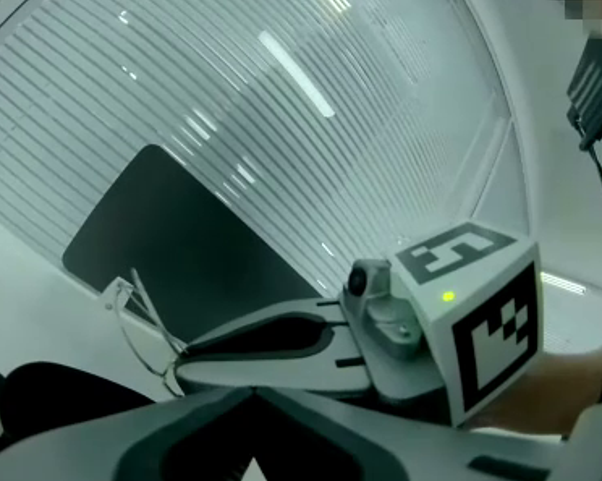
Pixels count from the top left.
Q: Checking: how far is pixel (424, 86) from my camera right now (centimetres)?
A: 66.4 cm
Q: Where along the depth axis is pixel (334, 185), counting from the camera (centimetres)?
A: 52.6 cm
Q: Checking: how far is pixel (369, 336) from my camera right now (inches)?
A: 4.5 in
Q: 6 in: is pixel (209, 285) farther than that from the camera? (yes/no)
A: Yes
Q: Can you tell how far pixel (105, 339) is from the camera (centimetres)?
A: 23.3 cm
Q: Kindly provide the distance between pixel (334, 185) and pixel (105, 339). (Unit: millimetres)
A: 494 mm
